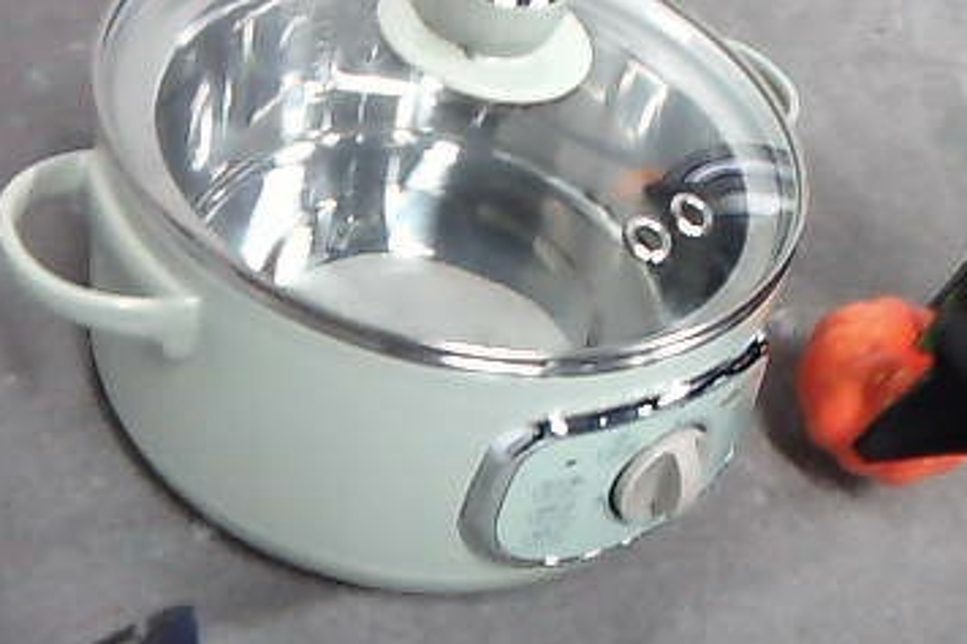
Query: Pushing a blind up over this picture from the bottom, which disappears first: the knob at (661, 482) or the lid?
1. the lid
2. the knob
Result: 2
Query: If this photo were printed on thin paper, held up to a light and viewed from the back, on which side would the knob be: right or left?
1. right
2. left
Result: 2
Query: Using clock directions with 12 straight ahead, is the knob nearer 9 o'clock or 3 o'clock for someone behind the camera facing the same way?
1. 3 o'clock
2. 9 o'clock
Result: 1
